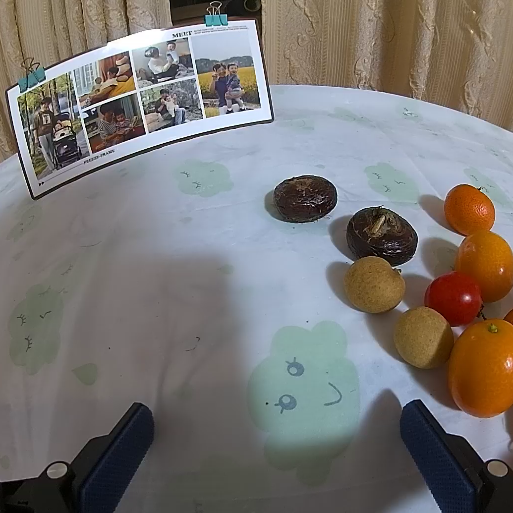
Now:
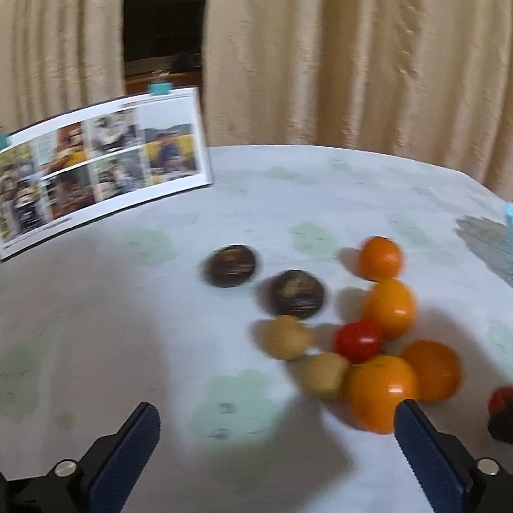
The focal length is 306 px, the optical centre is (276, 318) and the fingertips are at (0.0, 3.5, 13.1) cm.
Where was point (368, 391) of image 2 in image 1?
[477, 360]
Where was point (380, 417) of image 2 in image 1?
[486, 394]
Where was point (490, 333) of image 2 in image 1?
out of view
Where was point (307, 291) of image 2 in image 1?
[395, 232]
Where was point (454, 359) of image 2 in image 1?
out of view
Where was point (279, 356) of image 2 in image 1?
[363, 307]
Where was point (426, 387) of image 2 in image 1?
out of view
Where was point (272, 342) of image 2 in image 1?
[354, 289]
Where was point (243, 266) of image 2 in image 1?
[318, 197]
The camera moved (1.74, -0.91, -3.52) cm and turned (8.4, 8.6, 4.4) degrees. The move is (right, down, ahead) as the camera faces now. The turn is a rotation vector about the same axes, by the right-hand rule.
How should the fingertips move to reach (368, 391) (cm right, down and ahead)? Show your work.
In image 1: (477, 360)
Lens distortion: too large to triangulate
Depth by eye ≈ 13.2 cm
Right of the camera ≈ 4.2 cm
Down from the camera ≈ 3.4 cm
From the fingertips = (right, down, depth) − fingertips = (4.2, 3.4, 13.2) − (0.0, 3.5, 13.1) = (4.2, -0.1, 0.1) cm
Between the fingers? maybe
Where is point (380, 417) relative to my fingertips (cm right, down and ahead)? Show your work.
In image 1: (486, 394)
Lens distortion: too large to triangulate
Depth by eye ≈ 13.1 cm
Right of the camera ≈ 4.8 cm
Down from the camera ≈ 4.6 cm
From the fingertips = (right, down, depth) − fingertips = (4.8, 4.6, 13.1) − (0.0, 3.5, 13.1) = (4.8, 1.1, 0.0) cm
Between the fingers? maybe
